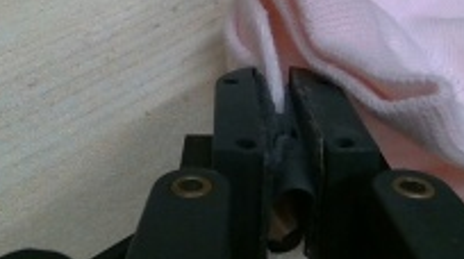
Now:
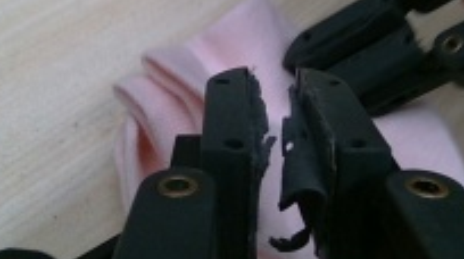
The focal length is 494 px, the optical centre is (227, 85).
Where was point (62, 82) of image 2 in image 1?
out of view
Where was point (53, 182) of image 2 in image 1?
[146, 72]
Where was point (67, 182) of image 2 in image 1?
[163, 75]
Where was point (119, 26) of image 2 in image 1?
out of view
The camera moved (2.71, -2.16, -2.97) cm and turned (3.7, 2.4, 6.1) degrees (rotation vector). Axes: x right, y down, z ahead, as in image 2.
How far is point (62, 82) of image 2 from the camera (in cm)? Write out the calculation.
Same point in image 1: out of view, so can't triangulate
Depth by eye: about 15.8 cm
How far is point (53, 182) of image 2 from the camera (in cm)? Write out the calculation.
Same point in image 1: (146, 72)
Lens distortion: small
Without the rotation = (146, 72) rotated by (-3.7, -2.4, -6.1) degrees = (125, 114)
Parallax in x = 125 - 53 = 72 px
Pixels from centre = 125 - 227 = -102 px
Depth = (focal length * move right - pixels from centre * move ahead) / parallax = (494 * 2.71 - (-102) * (-2.97)) / 72 = (1338.74 - 302.94) / 72 = 1035.8 / 72 = 14.4 cm
